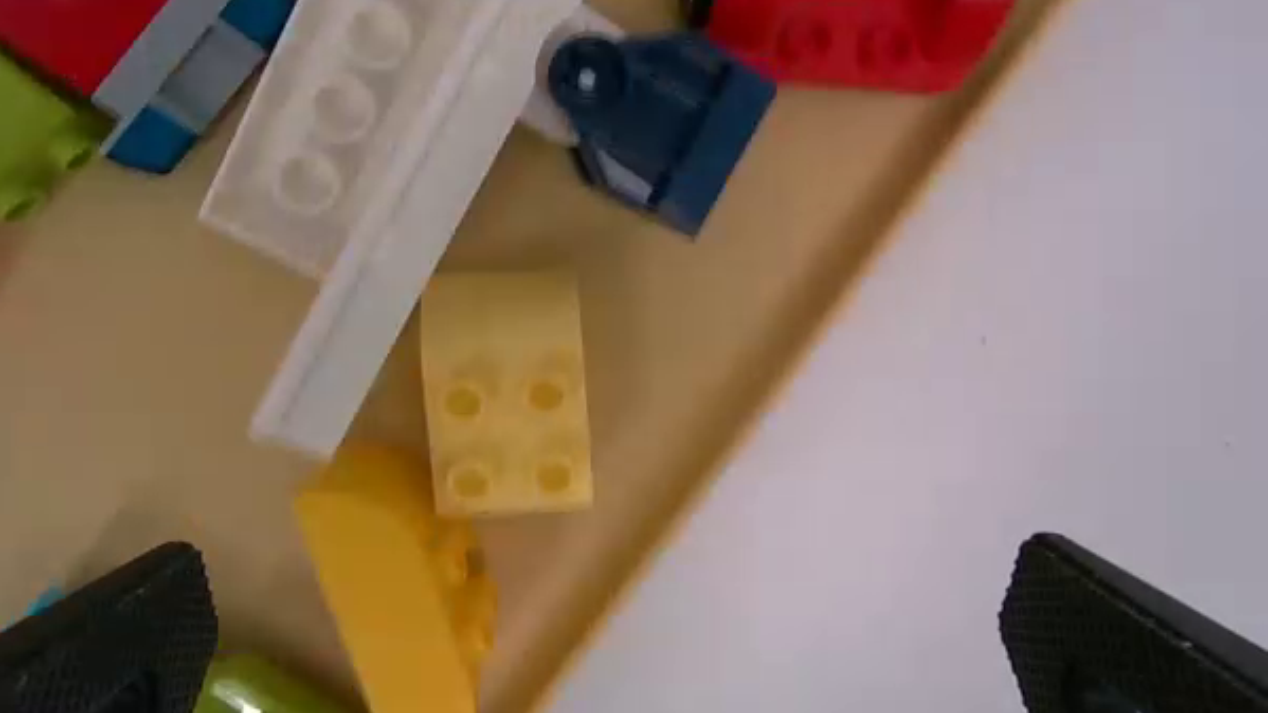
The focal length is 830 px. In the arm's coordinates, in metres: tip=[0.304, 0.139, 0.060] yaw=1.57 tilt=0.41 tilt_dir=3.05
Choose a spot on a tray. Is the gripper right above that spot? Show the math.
Tray: at (729, 373)
Where the gripper would land: (597, 441)
Offset right in the picture ~ 0.030 m
Offset up in the picture ~ 0.010 m
Picture right, in the arm's axes = (cos(yaw), sin(yaw)) = (cos(1.57), sin(1.57)) = (0.001, 1.000)
Picture up, in the arm's axes = (-sin(yaw), cos(yaw)) = (-1.000, 0.001)
Move = offset right * picture right + offset up * picture up = 0.030 * (0.001, 1.000) + 0.010 * (-1.000, 0.001) = (-0.010, 0.030) m
Goal = tip + move = (0.304, 0.139) + (-0.010, 0.030) = (0.294, 0.169) m
Distance to move = sqrt((-0.010)**2 + 0.030**2) = 0.032 m
Lined up (within 0.02 m)? 0.032 >= 0.02, so no
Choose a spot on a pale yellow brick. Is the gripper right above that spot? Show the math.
Pale yellow brick: at (509, 396)
Where the gripper would land: (597, 441)
Offset right in the picture ~ -0.018 m
Offset up in the picture ~ 0.009 m
Picture right, in the arm's axes = (cos(yaw), sin(yaw)) = (cos(1.57), sin(1.57)) = (0.001, 1.000)
Picture up, in the arm's axes = (-sin(yaw), cos(yaw)) = (-1.000, 0.001)
Move = offset right * picture right + offset up * picture up = -0.018 * (0.001, 1.000) + 0.009 * (-1.000, 0.001) = (-0.009, -0.018) m
Goal = tip + move = (0.304, 0.139) + (-0.009, -0.018) = (0.295, 0.121) m
Distance to move = sqrt((-0.009)**2 + (-0.018)**2) = 0.02012 m
Lined up (within 0.02 m)? 0.02012 >= 0.02, so no
